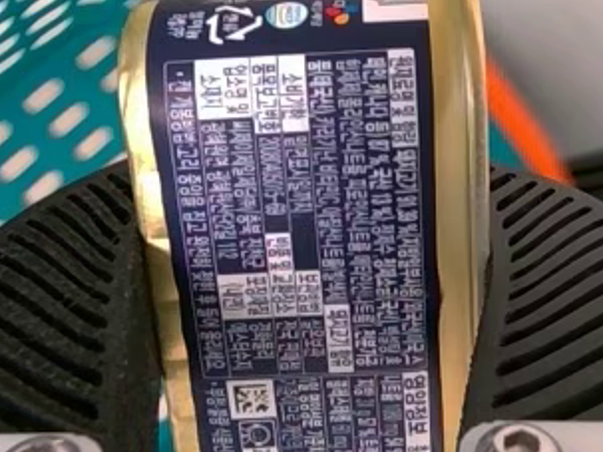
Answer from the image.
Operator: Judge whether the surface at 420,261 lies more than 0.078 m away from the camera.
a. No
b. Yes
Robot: b
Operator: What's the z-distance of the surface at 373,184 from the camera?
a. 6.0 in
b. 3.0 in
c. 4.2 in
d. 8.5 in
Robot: c
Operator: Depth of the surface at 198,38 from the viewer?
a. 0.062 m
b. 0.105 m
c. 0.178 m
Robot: b
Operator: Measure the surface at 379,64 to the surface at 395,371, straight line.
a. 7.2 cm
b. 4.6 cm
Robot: b
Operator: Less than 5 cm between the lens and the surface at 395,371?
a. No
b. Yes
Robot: a
